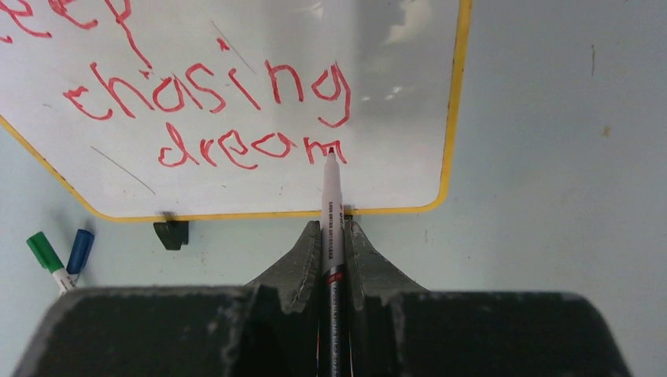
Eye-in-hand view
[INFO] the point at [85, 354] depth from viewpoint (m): 0.03
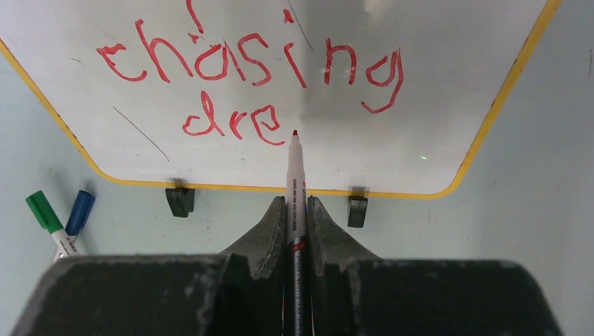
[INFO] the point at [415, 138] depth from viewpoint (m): 0.21
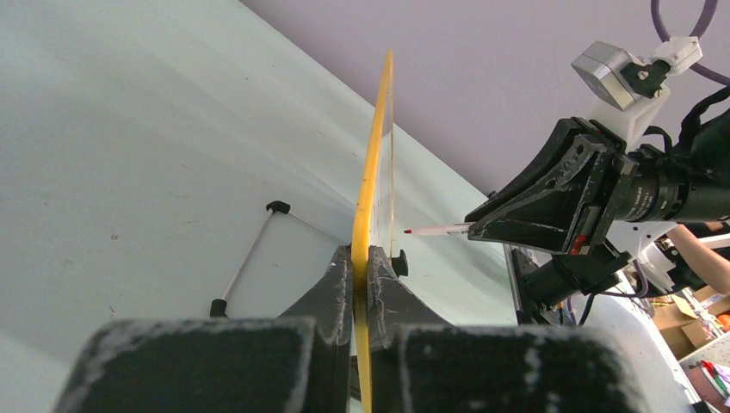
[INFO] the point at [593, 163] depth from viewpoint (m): 0.27
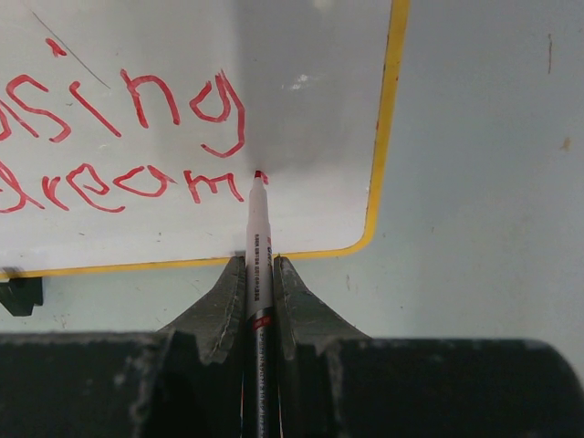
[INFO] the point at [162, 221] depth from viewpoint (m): 0.21
